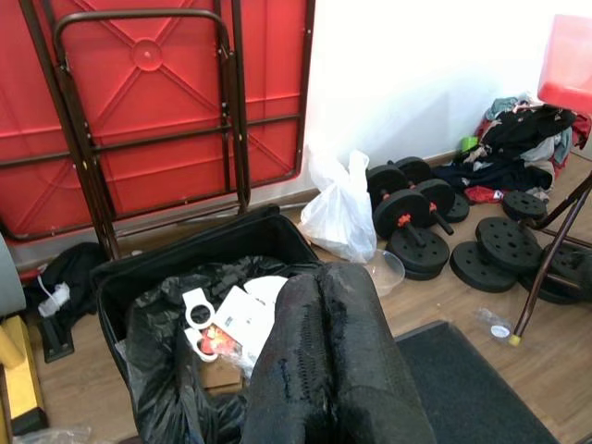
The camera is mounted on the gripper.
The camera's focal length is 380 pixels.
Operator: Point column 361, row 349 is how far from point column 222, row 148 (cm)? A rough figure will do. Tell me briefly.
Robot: About 100 cm, straight-line.
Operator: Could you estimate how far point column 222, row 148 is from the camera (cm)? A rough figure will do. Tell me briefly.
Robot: Roughly 101 cm.
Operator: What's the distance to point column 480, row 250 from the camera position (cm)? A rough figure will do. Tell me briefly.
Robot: 124 cm or so.
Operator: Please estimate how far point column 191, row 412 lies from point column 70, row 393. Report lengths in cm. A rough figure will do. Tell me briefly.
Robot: About 40 cm.
